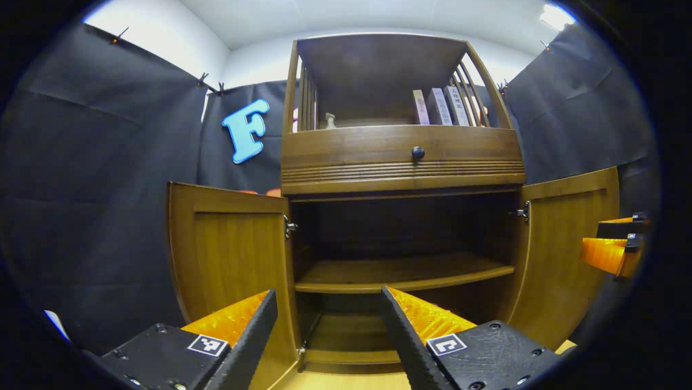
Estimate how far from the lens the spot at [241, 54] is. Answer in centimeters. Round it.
169 centimeters

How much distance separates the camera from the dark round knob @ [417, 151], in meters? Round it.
0.42 meters

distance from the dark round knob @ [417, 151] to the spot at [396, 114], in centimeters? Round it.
55 centimeters

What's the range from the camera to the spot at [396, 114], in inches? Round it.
34 inches

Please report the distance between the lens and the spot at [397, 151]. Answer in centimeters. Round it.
43 centimeters

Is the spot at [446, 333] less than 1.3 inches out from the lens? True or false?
False

